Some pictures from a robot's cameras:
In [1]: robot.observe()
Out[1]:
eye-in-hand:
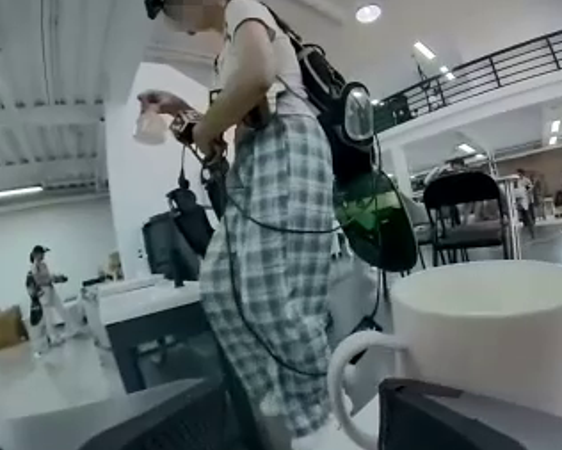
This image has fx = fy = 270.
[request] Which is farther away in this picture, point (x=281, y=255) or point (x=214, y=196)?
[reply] point (x=214, y=196)
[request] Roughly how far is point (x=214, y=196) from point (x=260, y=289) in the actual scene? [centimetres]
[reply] roughly 107.1 cm
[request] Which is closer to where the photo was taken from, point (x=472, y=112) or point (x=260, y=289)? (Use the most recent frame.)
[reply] point (x=260, y=289)
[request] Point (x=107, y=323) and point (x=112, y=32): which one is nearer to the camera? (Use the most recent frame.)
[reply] point (x=107, y=323)
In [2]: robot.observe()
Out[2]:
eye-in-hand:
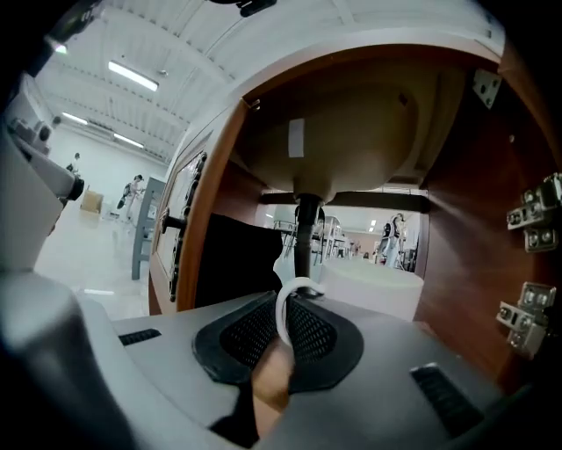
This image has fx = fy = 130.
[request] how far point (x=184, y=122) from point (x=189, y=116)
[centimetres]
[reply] roughly 27.1 cm
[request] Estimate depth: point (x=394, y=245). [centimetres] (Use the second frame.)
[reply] roughly 259.4 cm
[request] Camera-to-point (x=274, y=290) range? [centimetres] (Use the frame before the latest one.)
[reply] roughly 59.3 cm
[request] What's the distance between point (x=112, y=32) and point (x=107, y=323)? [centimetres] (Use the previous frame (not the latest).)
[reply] roughly 228.3 cm
